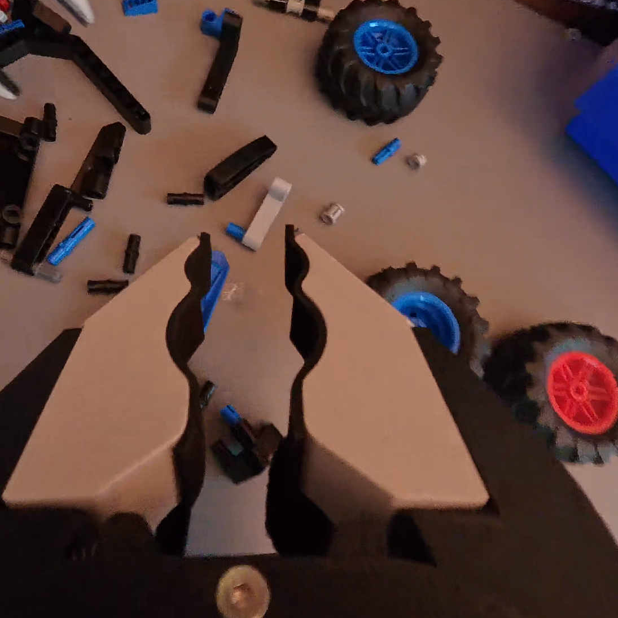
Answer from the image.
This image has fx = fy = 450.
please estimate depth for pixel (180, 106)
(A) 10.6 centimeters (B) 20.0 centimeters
B
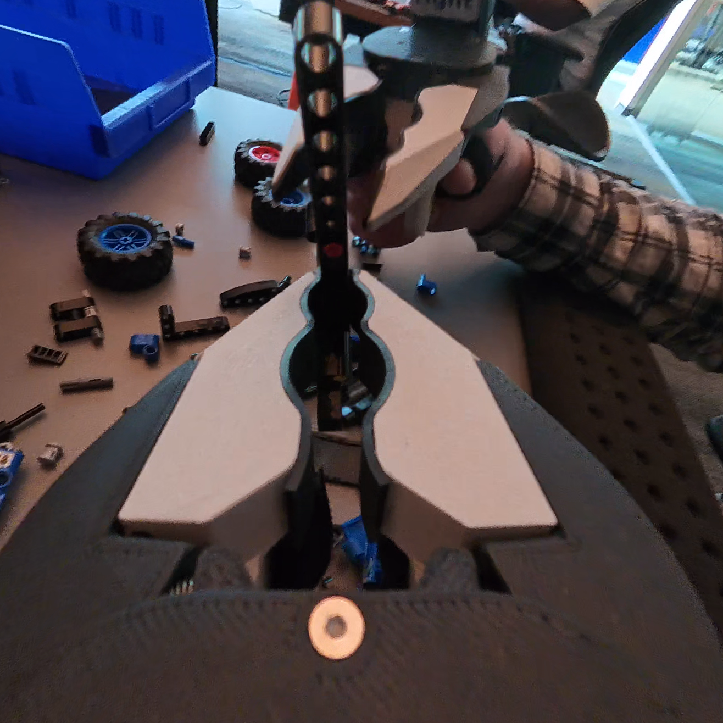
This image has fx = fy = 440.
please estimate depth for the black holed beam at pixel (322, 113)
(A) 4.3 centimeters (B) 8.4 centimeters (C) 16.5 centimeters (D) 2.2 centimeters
B
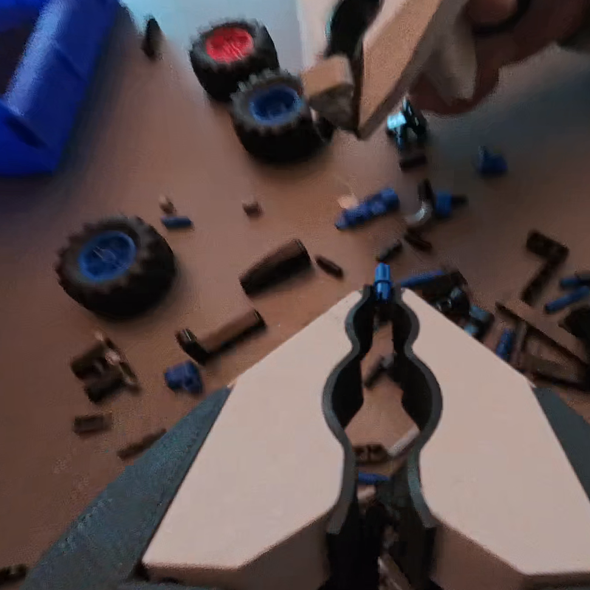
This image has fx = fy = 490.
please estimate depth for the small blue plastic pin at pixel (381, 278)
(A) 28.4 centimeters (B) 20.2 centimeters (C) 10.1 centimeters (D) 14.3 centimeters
D
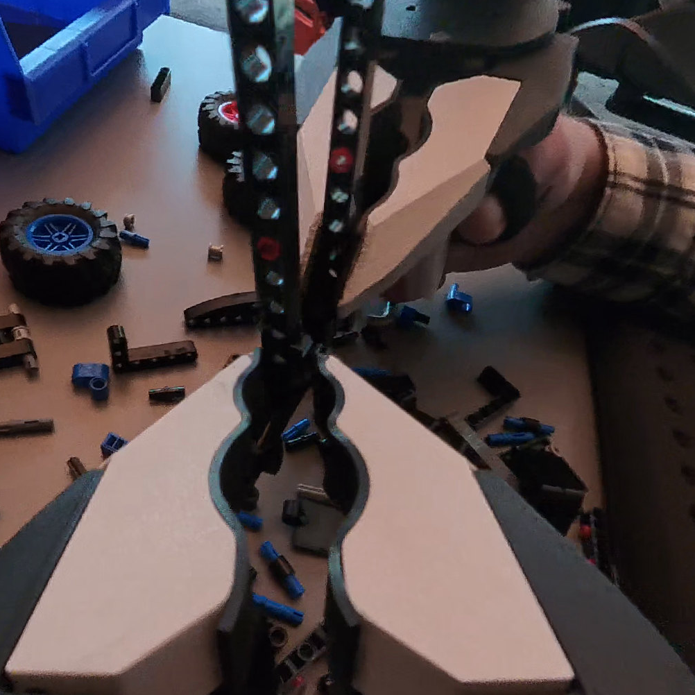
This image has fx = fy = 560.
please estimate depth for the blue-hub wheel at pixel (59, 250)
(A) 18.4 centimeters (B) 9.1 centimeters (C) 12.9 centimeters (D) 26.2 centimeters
D
